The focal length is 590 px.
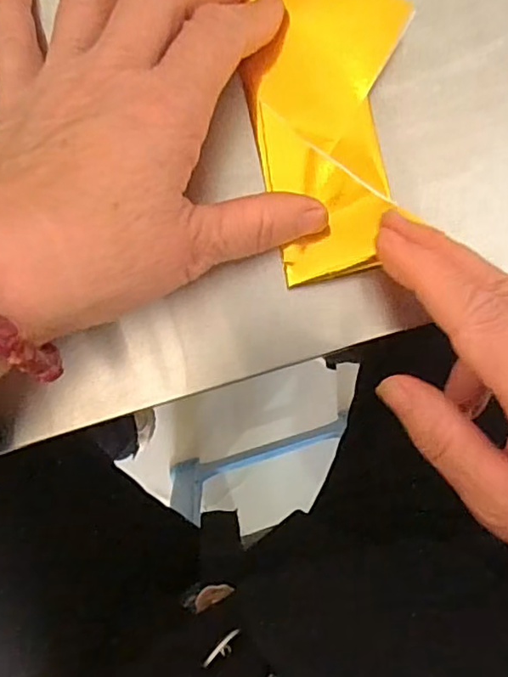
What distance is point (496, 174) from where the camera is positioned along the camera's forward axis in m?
0.245

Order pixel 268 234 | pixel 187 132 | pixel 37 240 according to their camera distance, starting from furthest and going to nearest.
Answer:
pixel 268 234 → pixel 187 132 → pixel 37 240

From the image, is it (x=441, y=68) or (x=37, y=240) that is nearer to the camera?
(x=37, y=240)

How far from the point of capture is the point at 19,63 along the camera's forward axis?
0.773 feet

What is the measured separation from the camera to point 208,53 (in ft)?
0.707

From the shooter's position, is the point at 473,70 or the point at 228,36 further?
the point at 473,70

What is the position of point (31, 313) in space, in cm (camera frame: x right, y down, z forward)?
(-6.7, -0.7, 18.7)

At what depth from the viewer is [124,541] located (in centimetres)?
48.6

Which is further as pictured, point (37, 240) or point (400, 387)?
point (400, 387)

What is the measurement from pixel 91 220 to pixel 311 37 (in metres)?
0.127

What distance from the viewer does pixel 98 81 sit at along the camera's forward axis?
211 millimetres

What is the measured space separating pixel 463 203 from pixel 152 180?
12.9cm

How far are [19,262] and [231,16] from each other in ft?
0.386

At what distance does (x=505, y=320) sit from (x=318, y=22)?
14.5 centimetres

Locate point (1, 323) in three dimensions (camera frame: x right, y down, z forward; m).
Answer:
(-0.072, -0.004, 0.179)

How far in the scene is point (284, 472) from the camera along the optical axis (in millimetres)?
978

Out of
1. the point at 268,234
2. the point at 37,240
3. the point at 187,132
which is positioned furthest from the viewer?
the point at 268,234

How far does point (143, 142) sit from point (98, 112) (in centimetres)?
1.7

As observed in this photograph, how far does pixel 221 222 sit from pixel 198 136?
3.0 cm

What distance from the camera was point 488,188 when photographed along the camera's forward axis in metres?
0.245

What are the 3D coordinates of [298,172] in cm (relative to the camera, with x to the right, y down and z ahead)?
(1.9, -6.8, 24.8)

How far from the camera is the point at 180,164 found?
21.0 centimetres

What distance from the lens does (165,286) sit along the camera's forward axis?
21.6 centimetres
